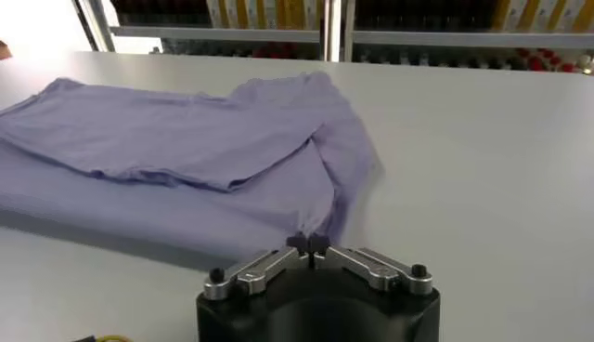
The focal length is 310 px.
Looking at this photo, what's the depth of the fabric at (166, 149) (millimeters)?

377 mm

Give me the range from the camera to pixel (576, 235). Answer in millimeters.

260 mm

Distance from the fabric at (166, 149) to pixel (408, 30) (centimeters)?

93.6 cm

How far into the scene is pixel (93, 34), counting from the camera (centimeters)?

122.9 cm

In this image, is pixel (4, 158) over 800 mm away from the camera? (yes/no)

No

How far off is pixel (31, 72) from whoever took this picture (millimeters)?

641 mm

